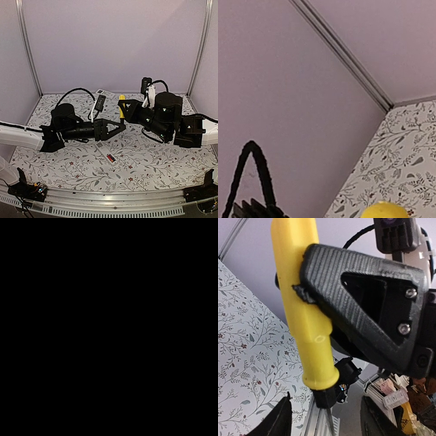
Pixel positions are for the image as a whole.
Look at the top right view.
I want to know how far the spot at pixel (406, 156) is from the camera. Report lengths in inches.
It's about 26.0 in away.
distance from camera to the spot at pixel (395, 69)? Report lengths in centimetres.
81.4 cm.
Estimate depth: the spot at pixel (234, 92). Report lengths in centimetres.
70.3 cm, roughly.
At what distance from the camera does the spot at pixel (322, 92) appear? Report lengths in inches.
Maybe 33.1 in.
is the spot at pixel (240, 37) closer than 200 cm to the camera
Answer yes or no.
Yes
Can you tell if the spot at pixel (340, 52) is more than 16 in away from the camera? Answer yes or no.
Yes
